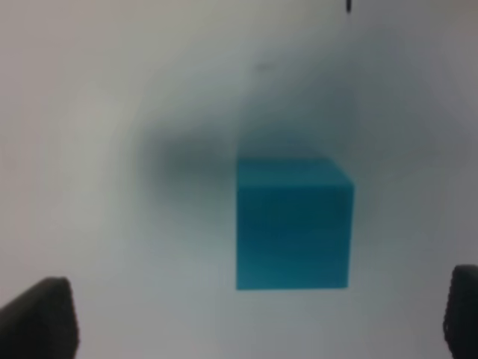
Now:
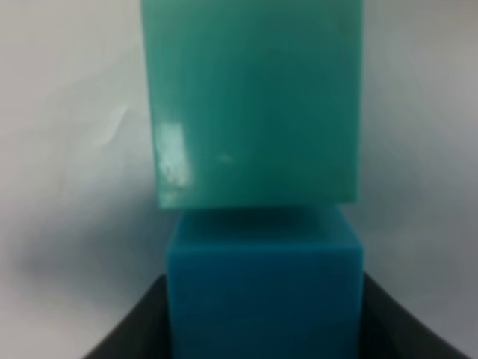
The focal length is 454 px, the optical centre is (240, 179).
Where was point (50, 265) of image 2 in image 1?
out of view
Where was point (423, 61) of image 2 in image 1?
out of view
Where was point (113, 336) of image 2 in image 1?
on the gripper
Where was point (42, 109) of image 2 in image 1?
out of view
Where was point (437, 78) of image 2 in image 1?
out of view
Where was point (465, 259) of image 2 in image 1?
out of view
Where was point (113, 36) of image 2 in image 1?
out of view
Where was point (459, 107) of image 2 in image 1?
out of view
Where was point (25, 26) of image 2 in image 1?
out of view
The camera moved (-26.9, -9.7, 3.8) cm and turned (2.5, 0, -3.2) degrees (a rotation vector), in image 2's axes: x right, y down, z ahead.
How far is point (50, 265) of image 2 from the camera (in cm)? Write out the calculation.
Match in image 1: out of view, so can't triangulate
Estimated depth ≈ 14.1 cm
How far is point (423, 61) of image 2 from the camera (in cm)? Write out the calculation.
Match in image 1: out of view, so can't triangulate
Estimated depth ≈ 13.1 cm
